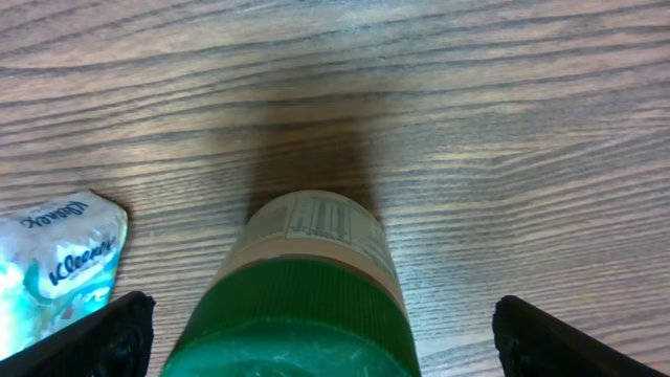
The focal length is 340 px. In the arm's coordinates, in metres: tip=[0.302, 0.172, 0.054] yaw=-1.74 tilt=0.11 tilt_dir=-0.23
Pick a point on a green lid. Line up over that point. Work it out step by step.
Green lid: at (304, 304)
Where the gripper would land: (331, 221)
Gap right in the picture: about -0.006 m
Gap up in the picture: about 0.014 m (measured in the arm's xy plane; from this camera angle, the point appears below the landing spot)
Picture right, in the arm's axes = (cos(yaw), sin(yaw)) = (cos(-1.74), sin(-1.74)) = (-0.168, -0.986)
Picture up, in the arm's axes = (-sin(yaw), cos(yaw)) = (0.986, -0.168)
Move = gap right * picture right + gap up * picture up = -0.006 * (-0.168, -0.986) + 0.014 * (0.986, -0.168) = (0.015, 0.004) m
New position = tip + move = (0.302, 0.172) + (0.015, 0.004) = (0.317, 0.176) m
Length of the move = sqrt(0.015^2 + 0.004^2) = 0.016 m
Lined up to begin with (within 0.02 m)? 0.016 < 0.02, so yes
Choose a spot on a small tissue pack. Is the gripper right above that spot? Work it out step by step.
Small tissue pack: at (52, 261)
Where the gripper would land: (331, 221)
Gap right in the picture: about -0.095 m
Gap up in the picture: about 0.003 m
Picture right, in the arm's axes = (cos(yaw), sin(yaw)) = (cos(-1.74), sin(-1.74)) = (-0.168, -0.986)
Picture up, in the arm's axes = (-sin(yaw), cos(yaw)) = (0.986, -0.168)
Move = gap right * picture right + gap up * picture up = -0.095 * (-0.168, -0.986) + 0.003 * (0.986, -0.168) = (0.019, 0.093) m
New position = tip + move = (0.302, 0.172) + (0.019, 0.093) = (0.321, 0.265) m
Length of the move = sqrt(0.019^2 + 0.093^2) = 0.095 m
Lined up (within 0.02 m)? 0.095 >= 0.02, so no
